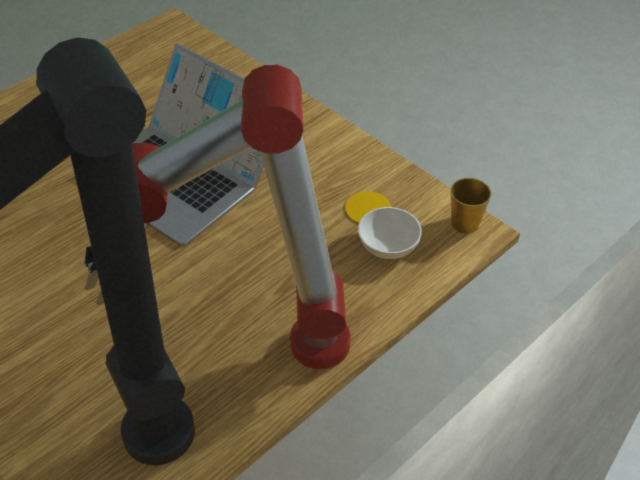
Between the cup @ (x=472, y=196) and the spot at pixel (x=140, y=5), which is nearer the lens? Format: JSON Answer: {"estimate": "cup @ (x=472, y=196)"}
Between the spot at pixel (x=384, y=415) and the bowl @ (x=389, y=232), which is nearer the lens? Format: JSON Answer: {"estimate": "bowl @ (x=389, y=232)"}
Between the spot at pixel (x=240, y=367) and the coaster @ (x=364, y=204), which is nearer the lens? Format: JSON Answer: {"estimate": "spot at pixel (x=240, y=367)"}
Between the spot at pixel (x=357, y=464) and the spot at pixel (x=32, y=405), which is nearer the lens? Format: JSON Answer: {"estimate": "spot at pixel (x=32, y=405)"}
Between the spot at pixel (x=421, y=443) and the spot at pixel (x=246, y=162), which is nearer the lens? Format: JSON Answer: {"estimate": "spot at pixel (x=421, y=443)"}
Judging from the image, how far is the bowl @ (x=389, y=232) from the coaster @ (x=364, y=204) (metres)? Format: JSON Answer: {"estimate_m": 0.10}
